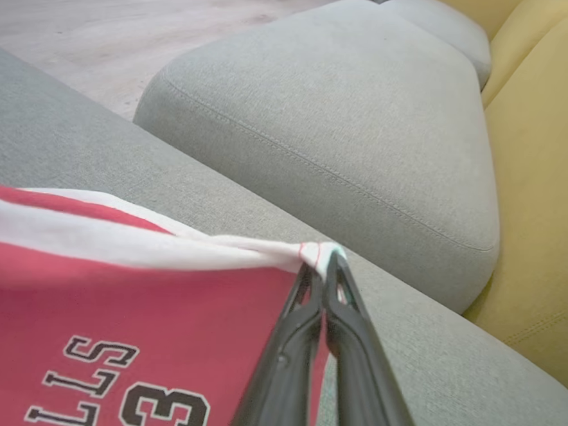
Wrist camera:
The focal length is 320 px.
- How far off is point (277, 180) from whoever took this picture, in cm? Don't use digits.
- forty-two centimetres
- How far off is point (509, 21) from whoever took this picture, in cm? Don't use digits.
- one hundred seventy-six centimetres
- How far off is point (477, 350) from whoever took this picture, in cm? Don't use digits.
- twenty-five centimetres
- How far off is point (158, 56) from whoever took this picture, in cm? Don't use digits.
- one hundred seventeen centimetres
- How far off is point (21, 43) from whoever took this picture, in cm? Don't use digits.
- ninety-nine centimetres
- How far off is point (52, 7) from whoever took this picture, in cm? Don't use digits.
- one hundred nineteen centimetres
